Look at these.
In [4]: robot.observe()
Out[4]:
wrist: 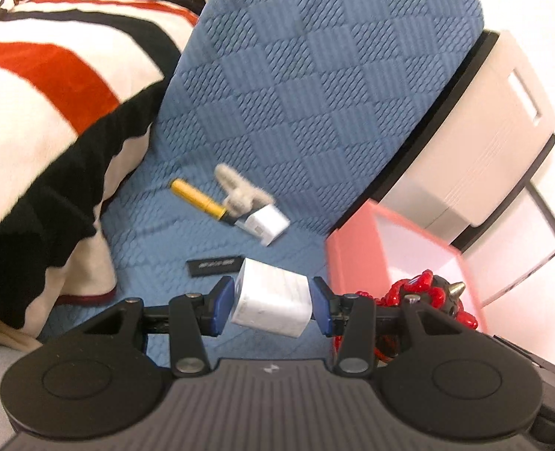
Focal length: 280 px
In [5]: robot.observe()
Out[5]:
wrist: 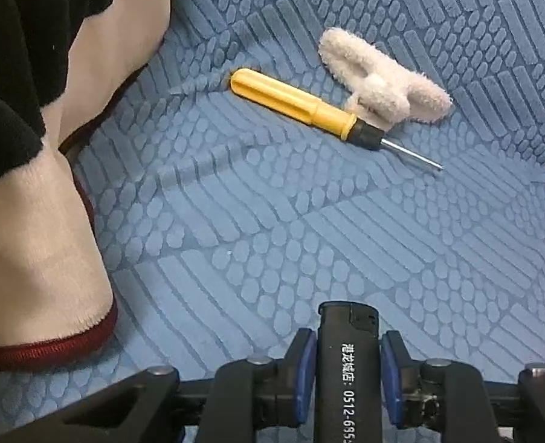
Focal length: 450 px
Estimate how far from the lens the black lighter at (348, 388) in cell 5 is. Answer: The depth at the black lighter at (348, 388) in cell 5 is 12.7 cm.
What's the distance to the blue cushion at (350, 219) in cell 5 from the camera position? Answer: The z-distance from the camera to the blue cushion at (350, 219) in cell 5 is 27.5 cm.
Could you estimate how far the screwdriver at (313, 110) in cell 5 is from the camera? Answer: The camera is separated from the screwdriver at (313, 110) in cell 5 by 31.6 cm.
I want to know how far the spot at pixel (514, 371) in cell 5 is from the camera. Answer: Along the camera's viewing axis, the spot at pixel (514, 371) in cell 5 is 22.5 cm out.
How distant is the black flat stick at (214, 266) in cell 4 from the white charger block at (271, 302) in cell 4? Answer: The white charger block at (271, 302) in cell 4 and the black flat stick at (214, 266) in cell 4 are 24.8 cm apart.
